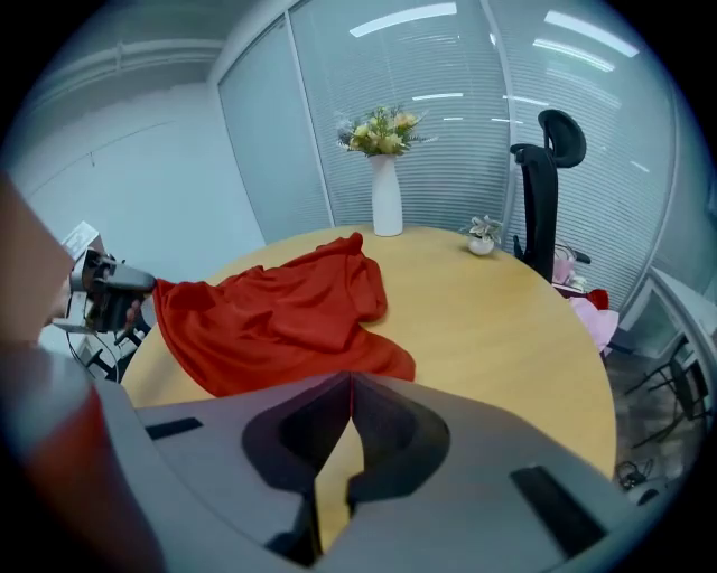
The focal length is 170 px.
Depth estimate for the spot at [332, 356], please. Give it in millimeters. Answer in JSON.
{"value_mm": 180}
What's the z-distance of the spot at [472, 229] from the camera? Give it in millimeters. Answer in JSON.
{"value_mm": 323}
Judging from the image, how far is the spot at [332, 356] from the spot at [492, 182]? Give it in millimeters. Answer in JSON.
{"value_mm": 989}
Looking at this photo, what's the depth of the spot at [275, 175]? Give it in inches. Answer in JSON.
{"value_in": 46.4}
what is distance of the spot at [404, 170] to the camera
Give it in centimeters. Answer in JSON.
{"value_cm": 77.7}
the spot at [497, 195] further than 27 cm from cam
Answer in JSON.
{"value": true}
